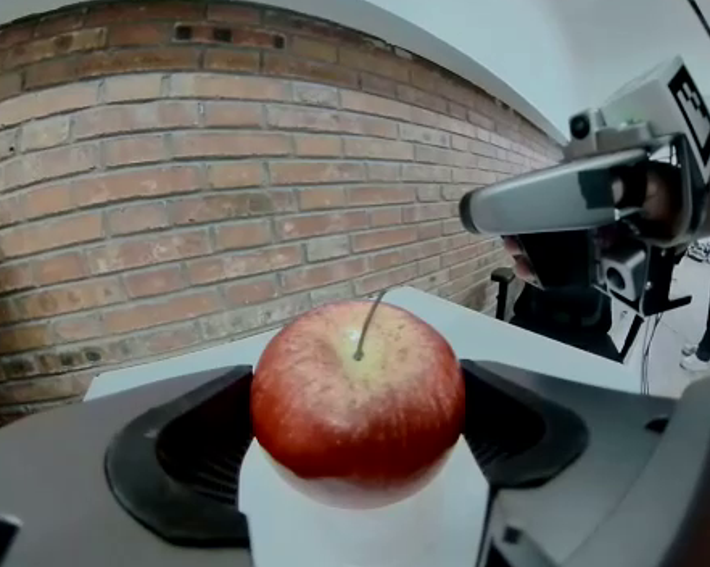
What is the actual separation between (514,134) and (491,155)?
30.7 cm

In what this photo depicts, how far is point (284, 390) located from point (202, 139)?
468 mm

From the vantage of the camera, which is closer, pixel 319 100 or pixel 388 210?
pixel 319 100

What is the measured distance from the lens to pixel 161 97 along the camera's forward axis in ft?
0.919

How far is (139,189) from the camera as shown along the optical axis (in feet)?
1.024

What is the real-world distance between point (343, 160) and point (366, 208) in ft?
0.422

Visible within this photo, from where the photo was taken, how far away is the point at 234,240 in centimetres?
42.9

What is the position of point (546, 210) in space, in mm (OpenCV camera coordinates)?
(93, -33, 95)

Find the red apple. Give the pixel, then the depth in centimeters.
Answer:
(356, 401), 6.0 centimeters

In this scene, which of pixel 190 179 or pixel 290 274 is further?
pixel 290 274

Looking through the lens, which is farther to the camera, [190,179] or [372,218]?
[372,218]

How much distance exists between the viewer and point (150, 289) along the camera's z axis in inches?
14.32

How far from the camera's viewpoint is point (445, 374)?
0.070m

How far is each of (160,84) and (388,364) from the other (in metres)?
0.535

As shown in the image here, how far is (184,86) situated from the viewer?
0.293 m

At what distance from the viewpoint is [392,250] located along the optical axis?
656mm

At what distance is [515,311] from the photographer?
1115mm

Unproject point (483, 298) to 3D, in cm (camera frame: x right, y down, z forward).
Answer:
(60.8, 8.2, 107.4)
